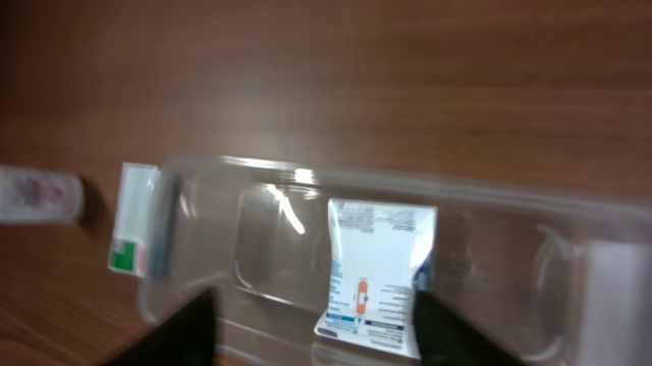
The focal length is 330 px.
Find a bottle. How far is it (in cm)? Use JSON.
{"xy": [42, 193], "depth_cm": 38.1}
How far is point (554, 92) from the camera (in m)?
0.248
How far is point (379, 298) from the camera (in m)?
0.207
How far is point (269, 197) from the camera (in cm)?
32.4
